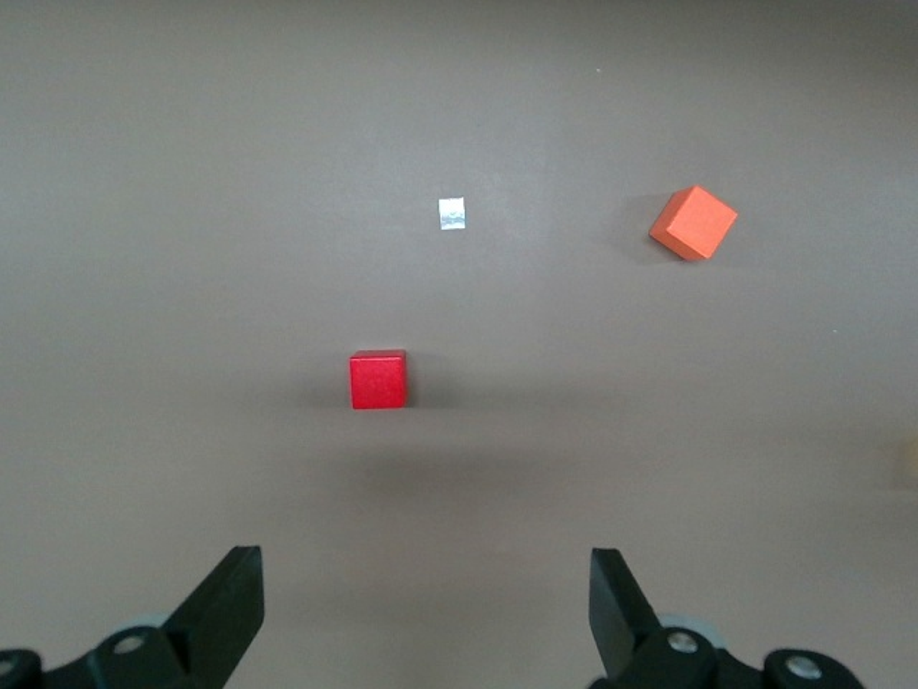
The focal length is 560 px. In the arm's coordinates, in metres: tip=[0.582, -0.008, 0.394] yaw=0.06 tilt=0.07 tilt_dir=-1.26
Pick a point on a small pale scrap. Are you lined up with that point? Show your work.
Small pale scrap: at (453, 214)
Going straight down, the gripper lands at: (446, 352)
Offset right in the picture ≈ 0.010 m
Offset up in the picture ≈ 0.136 m
Picture right, in the arm's axes = (cos(yaw), sin(yaw)) = (cos(0.06), sin(0.06)) = (0.998, 0.060)
Picture up, in the arm's axes = (-sin(yaw), cos(yaw)) = (-0.060, 0.998)
Move = offset right × picture right + offset up × picture up = 0.010 × (0.998, 0.060) + 0.136 × (-0.060, 0.998) = (0.002, 0.136) m
New position = tip + move = (0.582, -0.008) + (0.002, 0.136) = (0.584, 0.128) m
Length of the move = √(0.002² + 0.136²) = 0.136 m
Lined up (within 0.02 m)? 0.136 ≥ 0.02, so no
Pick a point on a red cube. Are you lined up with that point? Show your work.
Red cube: at (379, 381)
Going straight down, the gripper lands at: (446, 352)
Offset right in the picture ≈ -0.063 m
Offset up in the picture ≈ -0.018 m
Picture right, in the arm's axes = (cos(yaw), sin(yaw)) = (cos(0.06), sin(0.06)) = (0.998, 0.060)
Picture up, in the arm's axes = (-sin(yaw), cos(yaw)) = (-0.060, 0.998)
Move = offset right × picture right + offset up × picture up = -0.063 × (0.998, 0.060) + (-0.018) × (-0.060, 0.998) = (-0.062, -0.022) m
New position = tip + move = (0.582, -0.008) + (-0.062, -0.022) = (0.520, -0.030) m
Length of the move = √((-0.062)² + (-0.022)²) = 0.066 m
Lined up (within 0.02 m)? 0.066 ≥ 0.02, so no
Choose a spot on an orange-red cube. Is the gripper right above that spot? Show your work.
Orange-red cube: at (694, 223)
Going straight down, the gripper lands at: (446, 352)
Offset right in the picture ≈ 0.230 m
Offset up in the picture ≈ 0.119 m
Picture right, in the arm's axes = (cos(yaw), sin(yaw)) = (cos(0.06), sin(0.06)) = (0.998, 0.060)
Picture up, in the arm's axes = (-sin(yaw), cos(yaw)) = (-0.060, 0.998)
Move = offset right × picture right + offset up × picture up = 0.230 × (0.998, 0.060) + 0.119 × (-0.060, 0.998) = (0.222, 0.133) m
New position = tip + move = (0.582, -0.008) + (0.222, 0.133) = (0.804, 0.125) m
Length of the move = √(0.222² + 0.133²) = 0.259 m
Lined up (within 0.02 m)? 0.259 ≥ 0.02, so no
